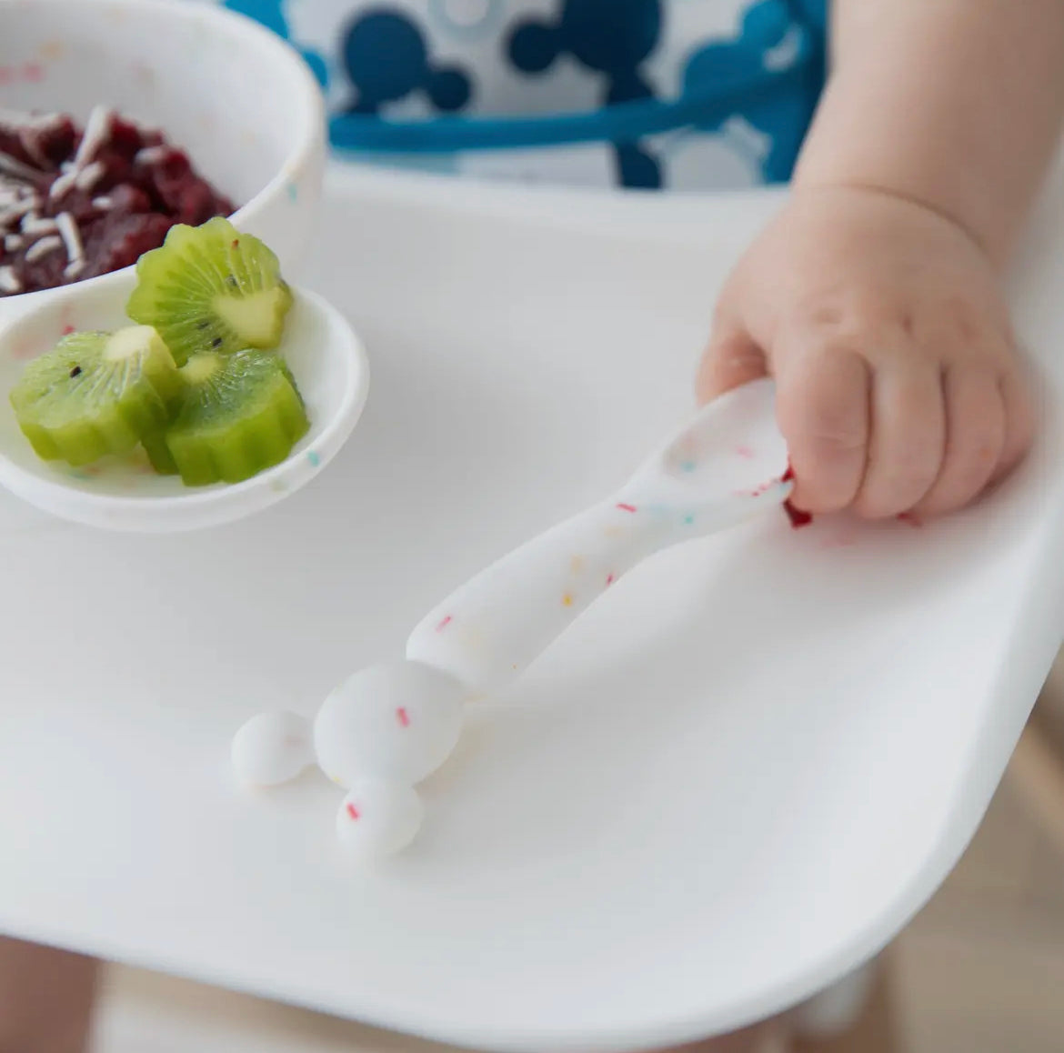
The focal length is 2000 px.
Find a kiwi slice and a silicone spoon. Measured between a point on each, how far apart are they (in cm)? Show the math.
Kiwi slice: pixel (97, 394), depth ≈ 38.9 cm
Silicone spoon: pixel (517, 619), depth ≈ 38.6 cm
Gap across the image ≈ 9.3 cm
Depth gap = 38.9 − 38.6 = 0.3 cm
Total distance = √(gap across the image² + depth gap²) = √(9.3² + 0.3²) = 9.3 cm
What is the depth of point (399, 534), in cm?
43.4
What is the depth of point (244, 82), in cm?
49.3
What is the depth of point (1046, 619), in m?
0.391
